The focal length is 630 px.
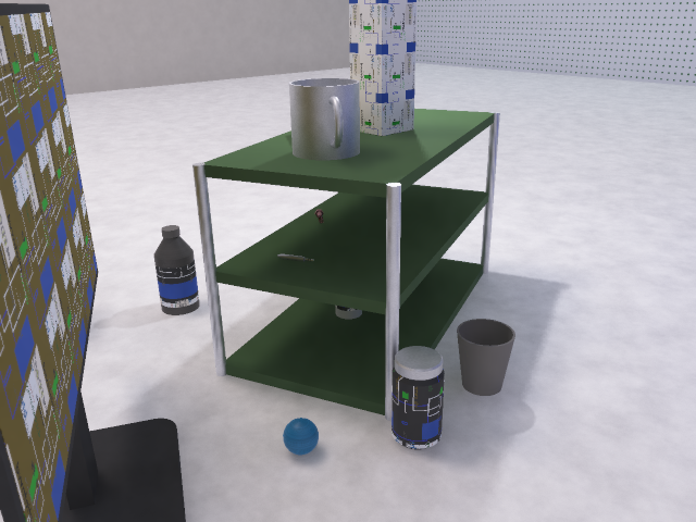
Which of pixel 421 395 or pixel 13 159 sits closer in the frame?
pixel 13 159

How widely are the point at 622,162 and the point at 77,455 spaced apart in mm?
1903

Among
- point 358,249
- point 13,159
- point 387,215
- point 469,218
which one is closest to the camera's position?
point 13,159

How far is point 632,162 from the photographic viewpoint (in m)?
2.04

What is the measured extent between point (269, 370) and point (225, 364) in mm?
67

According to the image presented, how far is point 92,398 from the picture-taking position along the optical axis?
0.87 meters

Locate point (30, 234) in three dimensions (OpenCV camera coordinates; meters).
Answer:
(-0.246, -0.021, 0.486)

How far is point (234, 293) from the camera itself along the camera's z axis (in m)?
1.18

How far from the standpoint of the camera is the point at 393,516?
66.0 centimetres

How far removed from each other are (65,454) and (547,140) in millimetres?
2204

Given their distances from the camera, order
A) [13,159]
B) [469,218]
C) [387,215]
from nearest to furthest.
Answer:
1. [13,159]
2. [387,215]
3. [469,218]

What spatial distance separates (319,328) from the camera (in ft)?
3.30

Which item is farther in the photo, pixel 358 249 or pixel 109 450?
pixel 358 249

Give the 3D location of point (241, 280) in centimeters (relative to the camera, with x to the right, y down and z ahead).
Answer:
(-14.2, 2.5, 84.0)

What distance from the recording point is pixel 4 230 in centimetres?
41.0

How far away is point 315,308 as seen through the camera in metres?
1.07

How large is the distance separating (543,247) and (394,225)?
0.75 meters

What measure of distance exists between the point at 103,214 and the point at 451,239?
40.86 inches

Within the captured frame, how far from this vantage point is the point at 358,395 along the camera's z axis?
83.5cm

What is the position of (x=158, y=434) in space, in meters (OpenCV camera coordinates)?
(-0.235, 0.215, 0.776)

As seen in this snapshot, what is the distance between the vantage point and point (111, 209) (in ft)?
5.49

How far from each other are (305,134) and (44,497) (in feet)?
1.71
